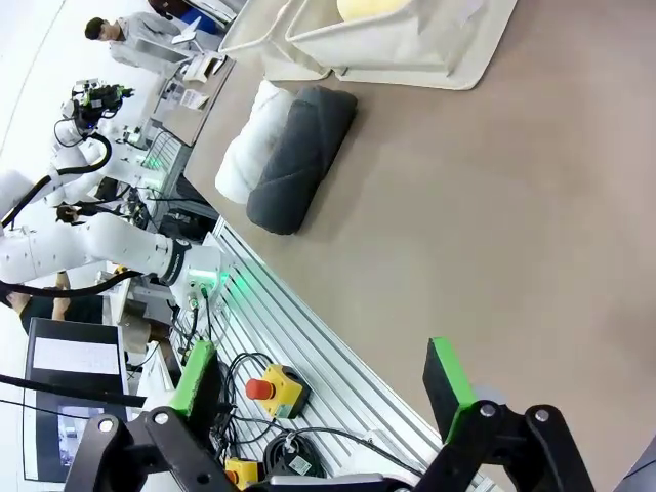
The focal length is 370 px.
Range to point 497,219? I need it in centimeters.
31.7

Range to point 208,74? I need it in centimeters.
189.4

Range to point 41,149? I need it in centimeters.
372.5

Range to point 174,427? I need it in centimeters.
8.6

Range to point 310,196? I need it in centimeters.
51.8

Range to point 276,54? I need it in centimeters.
57.9

